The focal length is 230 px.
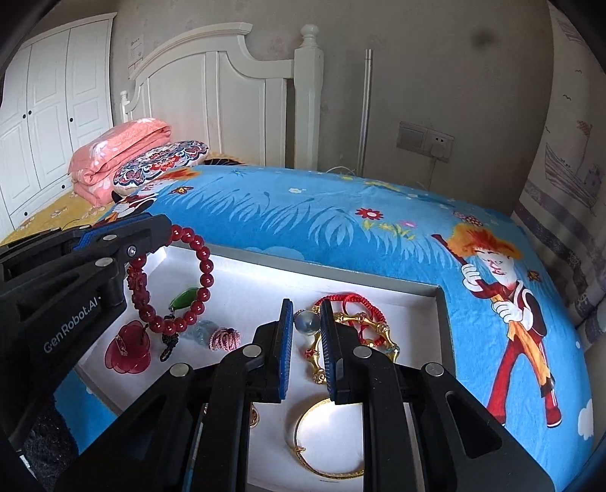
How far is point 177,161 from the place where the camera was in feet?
2.027

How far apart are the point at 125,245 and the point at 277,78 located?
2.643 feet

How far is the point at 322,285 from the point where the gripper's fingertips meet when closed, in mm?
75

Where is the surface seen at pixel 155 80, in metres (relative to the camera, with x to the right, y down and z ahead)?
(-0.831, -0.946, 0.840)

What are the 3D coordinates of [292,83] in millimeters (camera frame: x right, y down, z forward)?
(-42, -561, 638)

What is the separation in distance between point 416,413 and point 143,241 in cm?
13.7

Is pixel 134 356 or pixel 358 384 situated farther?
pixel 134 356

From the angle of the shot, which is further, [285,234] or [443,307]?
[285,234]

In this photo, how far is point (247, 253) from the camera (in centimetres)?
20.9

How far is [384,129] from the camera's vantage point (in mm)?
638

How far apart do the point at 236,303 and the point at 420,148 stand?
69.9 centimetres

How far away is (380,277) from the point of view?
187 millimetres

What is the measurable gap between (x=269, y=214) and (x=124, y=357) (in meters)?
0.255

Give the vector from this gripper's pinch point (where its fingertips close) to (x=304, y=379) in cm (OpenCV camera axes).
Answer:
(-0.1, 5.4, 1.7)

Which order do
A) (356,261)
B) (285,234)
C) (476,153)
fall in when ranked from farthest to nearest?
(476,153) → (285,234) → (356,261)

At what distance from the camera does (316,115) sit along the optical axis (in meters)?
0.677

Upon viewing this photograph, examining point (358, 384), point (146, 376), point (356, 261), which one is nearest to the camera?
point (358, 384)

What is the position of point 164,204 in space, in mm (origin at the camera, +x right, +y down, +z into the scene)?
(-240, -79, 346)

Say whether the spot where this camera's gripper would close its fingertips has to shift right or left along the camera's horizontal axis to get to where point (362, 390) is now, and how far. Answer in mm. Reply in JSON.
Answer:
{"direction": "right", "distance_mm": 17}

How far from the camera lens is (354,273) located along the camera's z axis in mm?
191

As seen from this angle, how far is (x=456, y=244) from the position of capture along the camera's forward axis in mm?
282

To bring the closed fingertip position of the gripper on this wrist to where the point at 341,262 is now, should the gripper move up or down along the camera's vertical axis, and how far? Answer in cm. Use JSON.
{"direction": "up", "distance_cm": 2.4}

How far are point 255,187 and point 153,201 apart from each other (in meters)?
0.195

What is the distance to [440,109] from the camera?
51.5 centimetres

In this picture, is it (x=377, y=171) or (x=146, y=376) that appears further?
(x=377, y=171)

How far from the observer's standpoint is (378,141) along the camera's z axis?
668 millimetres

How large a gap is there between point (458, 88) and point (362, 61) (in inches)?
11.97
